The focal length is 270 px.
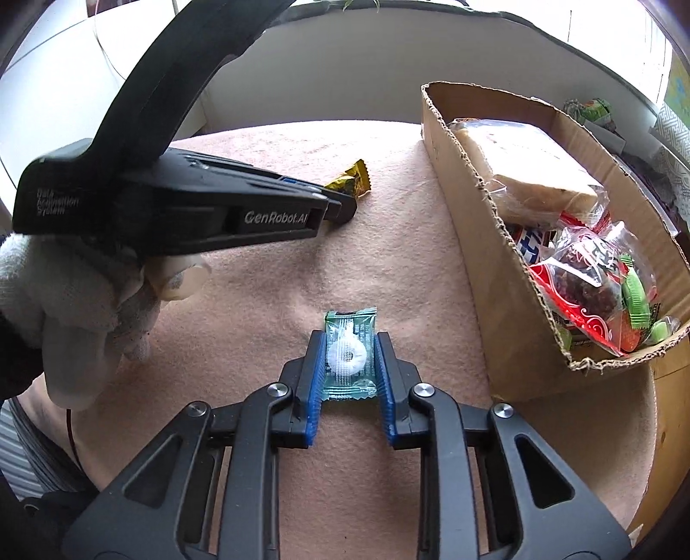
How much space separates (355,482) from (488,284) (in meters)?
0.106

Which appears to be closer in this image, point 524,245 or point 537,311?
point 537,311

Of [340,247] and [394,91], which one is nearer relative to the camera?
[340,247]

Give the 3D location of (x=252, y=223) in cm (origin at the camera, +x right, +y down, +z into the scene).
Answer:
(-2.9, -1.5, 7.7)

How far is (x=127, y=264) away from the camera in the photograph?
63 millimetres

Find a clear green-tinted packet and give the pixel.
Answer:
(350, 353)

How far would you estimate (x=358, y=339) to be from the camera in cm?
12.1

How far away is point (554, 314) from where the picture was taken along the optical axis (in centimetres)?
6.9

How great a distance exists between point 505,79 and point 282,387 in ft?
2.592

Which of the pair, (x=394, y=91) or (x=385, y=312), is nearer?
(x=385, y=312)

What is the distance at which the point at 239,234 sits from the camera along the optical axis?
7.5cm

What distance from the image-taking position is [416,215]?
17.8 cm

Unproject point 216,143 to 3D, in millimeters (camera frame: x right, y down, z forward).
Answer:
(-165, -164, 282)

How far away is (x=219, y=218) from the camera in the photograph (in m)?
0.066

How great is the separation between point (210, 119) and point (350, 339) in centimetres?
90.1

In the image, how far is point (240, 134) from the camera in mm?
287

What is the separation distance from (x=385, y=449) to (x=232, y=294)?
121mm

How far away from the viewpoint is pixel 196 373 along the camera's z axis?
0.121 m
